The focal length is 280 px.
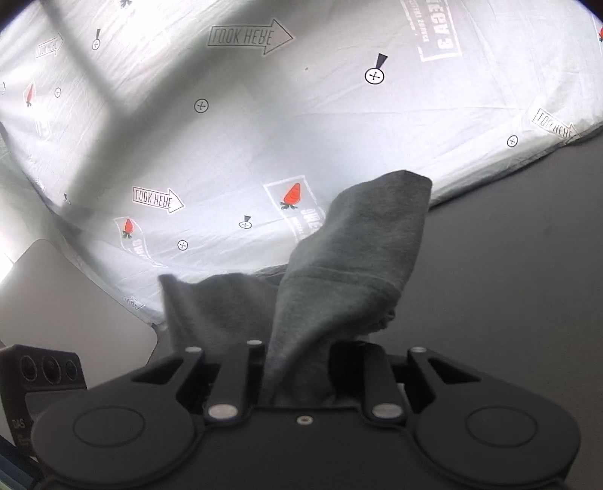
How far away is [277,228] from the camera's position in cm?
58.8

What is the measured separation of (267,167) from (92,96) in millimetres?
460

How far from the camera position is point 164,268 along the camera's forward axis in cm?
71.2

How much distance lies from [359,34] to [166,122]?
0.380 meters

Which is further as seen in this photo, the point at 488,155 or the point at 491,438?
the point at 488,155

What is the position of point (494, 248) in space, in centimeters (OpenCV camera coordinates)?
(27.6, -2.0, 34.7)

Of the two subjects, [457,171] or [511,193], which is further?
[457,171]

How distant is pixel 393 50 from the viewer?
312 mm

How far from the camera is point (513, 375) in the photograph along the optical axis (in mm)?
217

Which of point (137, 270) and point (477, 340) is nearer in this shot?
point (477, 340)

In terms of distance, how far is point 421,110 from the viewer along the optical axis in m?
0.376

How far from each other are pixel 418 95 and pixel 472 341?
0.361m

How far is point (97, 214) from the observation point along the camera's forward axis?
2.026 feet

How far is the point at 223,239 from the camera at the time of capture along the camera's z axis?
628 millimetres

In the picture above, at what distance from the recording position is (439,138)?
40.9 centimetres

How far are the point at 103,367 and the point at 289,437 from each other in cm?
89.3

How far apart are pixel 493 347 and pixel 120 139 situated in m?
0.748

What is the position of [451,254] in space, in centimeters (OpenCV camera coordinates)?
(22.2, -1.1, 39.4)

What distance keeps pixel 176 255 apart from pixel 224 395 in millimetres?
692

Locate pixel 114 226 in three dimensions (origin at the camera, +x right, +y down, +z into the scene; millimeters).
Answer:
(-531, -98, 636)

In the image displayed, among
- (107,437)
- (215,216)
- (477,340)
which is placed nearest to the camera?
(107,437)

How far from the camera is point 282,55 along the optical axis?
0.350 metres

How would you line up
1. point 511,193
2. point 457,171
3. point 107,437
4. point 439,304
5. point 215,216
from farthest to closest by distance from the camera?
point 215,216 → point 457,171 → point 511,193 → point 439,304 → point 107,437
